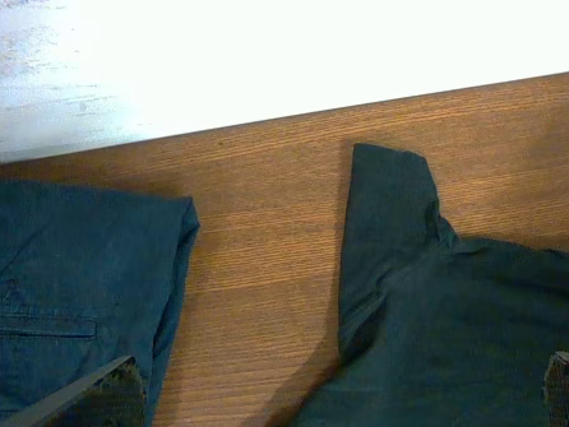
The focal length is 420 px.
sideways move to the blue-grey cloth located at <63, 255> (m) = left: 0.22
gripper advance to level with the blue-grey cloth located at <63, 255> (m) = 0.20
